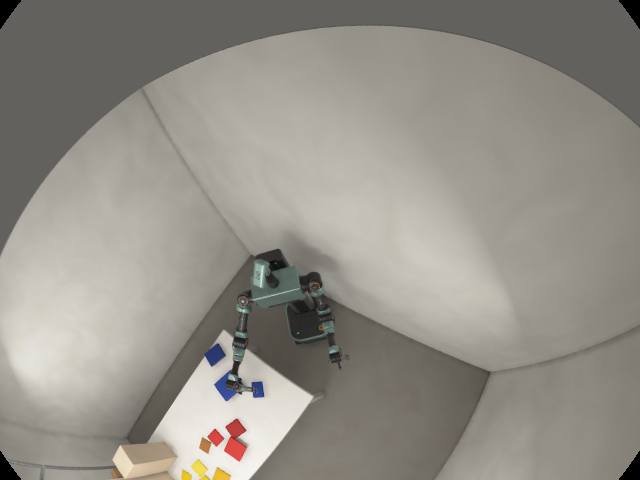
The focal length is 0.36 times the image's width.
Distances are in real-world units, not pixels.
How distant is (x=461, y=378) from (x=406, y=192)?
2229 mm

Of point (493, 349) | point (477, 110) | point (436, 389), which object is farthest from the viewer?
point (436, 389)

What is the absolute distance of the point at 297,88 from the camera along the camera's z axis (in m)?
0.650

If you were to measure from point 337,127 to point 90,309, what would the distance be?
7.865ft

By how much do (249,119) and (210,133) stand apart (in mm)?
438

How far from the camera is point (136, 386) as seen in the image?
1825 mm

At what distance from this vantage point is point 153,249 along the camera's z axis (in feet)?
5.824

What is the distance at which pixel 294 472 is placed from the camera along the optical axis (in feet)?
4.893

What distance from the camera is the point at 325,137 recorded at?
77.6 cm

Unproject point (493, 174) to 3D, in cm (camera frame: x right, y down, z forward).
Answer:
(48.9, -18.4, 50.4)

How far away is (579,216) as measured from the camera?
1.186 feet

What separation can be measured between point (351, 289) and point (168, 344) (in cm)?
232.6

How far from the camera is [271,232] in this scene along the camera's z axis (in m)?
1.906

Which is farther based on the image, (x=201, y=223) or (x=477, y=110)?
(x=201, y=223)

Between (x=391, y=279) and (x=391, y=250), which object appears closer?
(x=391, y=250)

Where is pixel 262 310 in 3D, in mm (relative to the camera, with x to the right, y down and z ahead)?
(-687, 843, 2615)

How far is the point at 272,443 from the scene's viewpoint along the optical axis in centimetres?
119.9

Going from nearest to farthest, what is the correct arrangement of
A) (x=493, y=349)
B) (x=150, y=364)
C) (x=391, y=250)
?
1. (x=391, y=250)
2. (x=493, y=349)
3. (x=150, y=364)

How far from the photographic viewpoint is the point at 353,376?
2.044 meters

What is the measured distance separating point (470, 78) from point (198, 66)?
1.066 metres

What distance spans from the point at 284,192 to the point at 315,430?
2239 mm

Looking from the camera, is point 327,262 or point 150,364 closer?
point 327,262

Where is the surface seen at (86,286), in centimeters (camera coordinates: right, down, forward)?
(-197.7, 39.4, 120.7)
